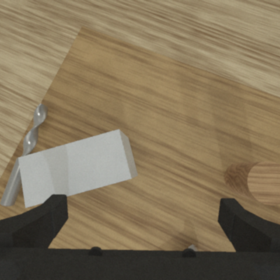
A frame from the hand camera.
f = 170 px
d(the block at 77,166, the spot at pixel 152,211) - 7.8 centimeters
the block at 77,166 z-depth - 12.8 centimeters
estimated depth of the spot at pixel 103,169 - 12.5 centimeters
